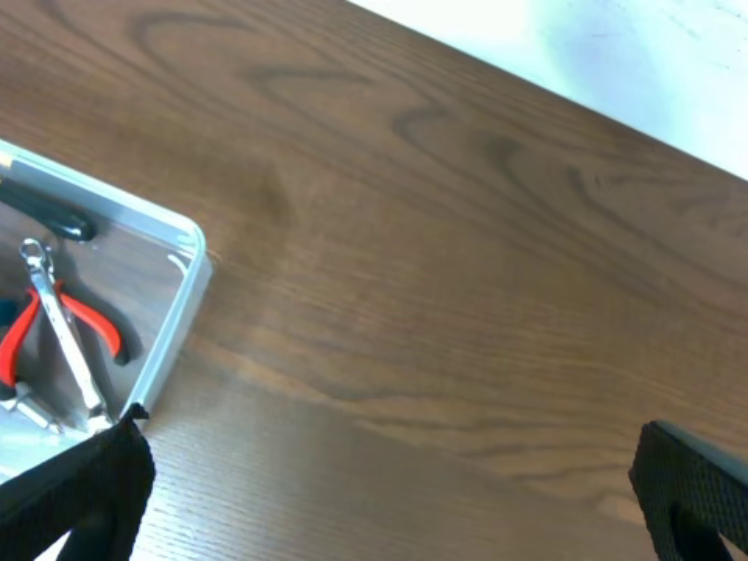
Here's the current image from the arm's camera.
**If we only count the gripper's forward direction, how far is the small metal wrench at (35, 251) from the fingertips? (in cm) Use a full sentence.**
The axial distance from the jaws to the small metal wrench at (35, 251) is 29.6 cm.

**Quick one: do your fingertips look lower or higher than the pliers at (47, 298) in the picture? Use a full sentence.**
In the picture, the fingertips appear lower than the pliers at (47, 298).

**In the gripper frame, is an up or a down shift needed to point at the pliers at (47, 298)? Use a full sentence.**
To aim directly at the pliers at (47, 298), the end effector must shift, in its own frame, down.

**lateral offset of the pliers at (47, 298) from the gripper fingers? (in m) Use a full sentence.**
In the left-right direction, the pliers at (47, 298) is displaced from the claw by 0.259 m to the left.

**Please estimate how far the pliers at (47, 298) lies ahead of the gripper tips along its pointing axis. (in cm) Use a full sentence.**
For the fingertips to be even with the pliers at (47, 298), the arm must advance 26.5 cm.

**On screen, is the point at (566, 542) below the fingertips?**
Yes.

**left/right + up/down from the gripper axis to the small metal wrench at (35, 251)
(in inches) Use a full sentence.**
The alignment correction needed for the small metal wrench at (35, 251) in the gripper frame is 11.1 in to the left and 2.9 in down.

